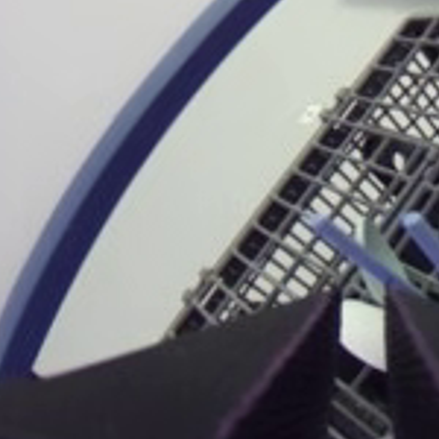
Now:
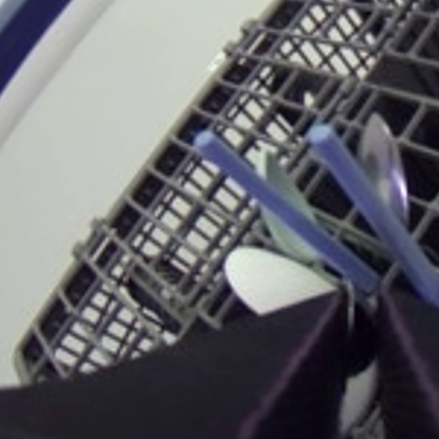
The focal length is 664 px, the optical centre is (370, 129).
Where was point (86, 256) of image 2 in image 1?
[195, 301]
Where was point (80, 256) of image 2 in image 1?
[190, 301]
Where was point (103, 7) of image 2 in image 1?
hidden
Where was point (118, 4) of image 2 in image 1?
hidden
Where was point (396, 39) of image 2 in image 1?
out of view
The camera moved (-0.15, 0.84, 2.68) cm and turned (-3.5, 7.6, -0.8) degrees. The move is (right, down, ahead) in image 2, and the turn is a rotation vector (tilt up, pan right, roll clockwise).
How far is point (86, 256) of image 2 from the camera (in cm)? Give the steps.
Match in image 1: (195, 301)
Lens distortion: too large to triangulate
Depth: about 22.0 cm
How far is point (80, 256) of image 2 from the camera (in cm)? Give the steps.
Match in image 1: (190, 301)
Lens distortion: too large to triangulate
Depth: about 22.1 cm
